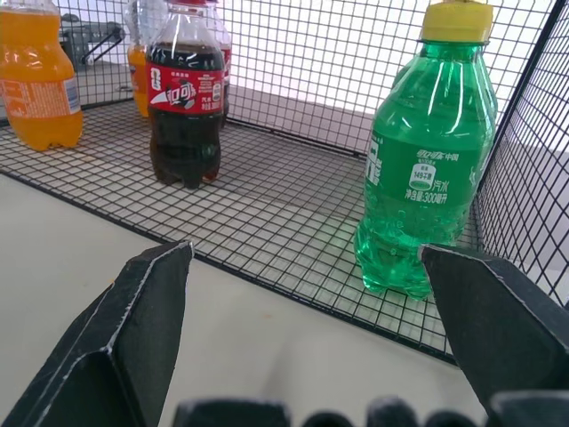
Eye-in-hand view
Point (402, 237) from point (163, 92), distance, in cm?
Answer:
~20.7 cm
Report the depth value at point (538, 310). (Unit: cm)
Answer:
Its depth is about 6.3 cm.
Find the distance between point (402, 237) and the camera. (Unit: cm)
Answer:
Around 19.9 cm.
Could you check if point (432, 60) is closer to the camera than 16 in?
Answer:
yes
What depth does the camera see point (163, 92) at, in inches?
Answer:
It's roughly 10.8 in from the lens.
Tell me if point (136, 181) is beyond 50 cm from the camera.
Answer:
no
